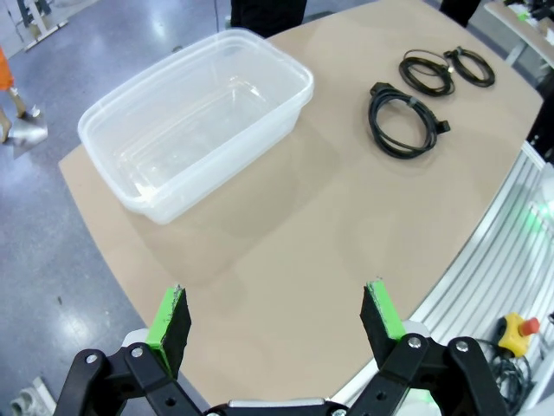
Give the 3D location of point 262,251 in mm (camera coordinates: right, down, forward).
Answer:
(-20, 56, 452)

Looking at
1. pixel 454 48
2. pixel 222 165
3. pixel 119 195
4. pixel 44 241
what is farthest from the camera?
pixel 44 241

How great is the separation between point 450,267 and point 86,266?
1.443 m

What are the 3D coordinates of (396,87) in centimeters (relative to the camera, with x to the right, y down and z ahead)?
(26.5, -27.7, 61.9)

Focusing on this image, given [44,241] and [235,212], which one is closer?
[235,212]

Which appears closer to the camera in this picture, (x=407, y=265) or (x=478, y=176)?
(x=407, y=265)

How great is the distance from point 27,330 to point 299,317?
1.499m

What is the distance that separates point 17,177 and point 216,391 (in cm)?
189.7

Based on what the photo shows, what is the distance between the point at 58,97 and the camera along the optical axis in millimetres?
1704

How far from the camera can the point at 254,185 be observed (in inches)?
19.49

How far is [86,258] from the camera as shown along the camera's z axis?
1.288m

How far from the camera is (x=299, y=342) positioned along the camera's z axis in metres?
0.403

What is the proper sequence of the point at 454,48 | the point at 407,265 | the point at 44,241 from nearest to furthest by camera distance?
the point at 407,265 → the point at 454,48 → the point at 44,241

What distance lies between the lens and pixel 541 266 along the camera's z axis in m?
0.624

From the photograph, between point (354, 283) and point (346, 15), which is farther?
point (346, 15)

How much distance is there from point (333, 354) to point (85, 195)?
1.541ft

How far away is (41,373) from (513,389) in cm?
178.2

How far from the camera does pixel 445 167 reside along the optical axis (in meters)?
0.540

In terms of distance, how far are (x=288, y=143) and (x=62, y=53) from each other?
2.537m

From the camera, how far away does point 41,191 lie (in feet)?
4.643

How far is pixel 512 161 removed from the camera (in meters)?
0.568

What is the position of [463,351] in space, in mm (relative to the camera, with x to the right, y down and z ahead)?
(62, 46, 84)

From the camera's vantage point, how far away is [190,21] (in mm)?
2039
